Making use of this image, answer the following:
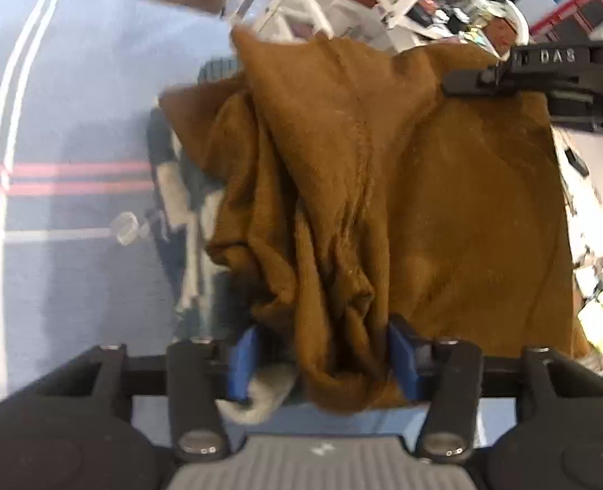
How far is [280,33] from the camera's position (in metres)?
0.968

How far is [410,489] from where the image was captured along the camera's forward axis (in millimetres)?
51

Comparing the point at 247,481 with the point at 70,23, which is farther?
the point at 70,23

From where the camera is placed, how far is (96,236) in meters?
0.247

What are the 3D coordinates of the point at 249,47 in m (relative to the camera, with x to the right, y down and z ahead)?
(-0.028, -0.101, 0.192)

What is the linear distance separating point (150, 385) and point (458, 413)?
68 millimetres

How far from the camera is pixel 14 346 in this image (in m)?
0.192

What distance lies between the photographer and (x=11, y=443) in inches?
2.02

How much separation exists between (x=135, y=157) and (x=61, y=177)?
0.193 feet

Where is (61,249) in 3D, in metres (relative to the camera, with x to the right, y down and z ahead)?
(-0.154, 0.005, 0.231)

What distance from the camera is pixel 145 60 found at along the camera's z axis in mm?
310

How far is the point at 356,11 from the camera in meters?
0.937

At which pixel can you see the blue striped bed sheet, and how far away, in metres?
[10, 97], 0.241 metres

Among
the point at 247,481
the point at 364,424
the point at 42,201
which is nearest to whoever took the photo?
the point at 247,481

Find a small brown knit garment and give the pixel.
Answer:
[390, 197]

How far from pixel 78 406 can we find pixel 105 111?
0.901ft

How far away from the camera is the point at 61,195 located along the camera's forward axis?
24.3cm

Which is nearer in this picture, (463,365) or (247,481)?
(247,481)

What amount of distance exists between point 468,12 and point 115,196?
101.3cm
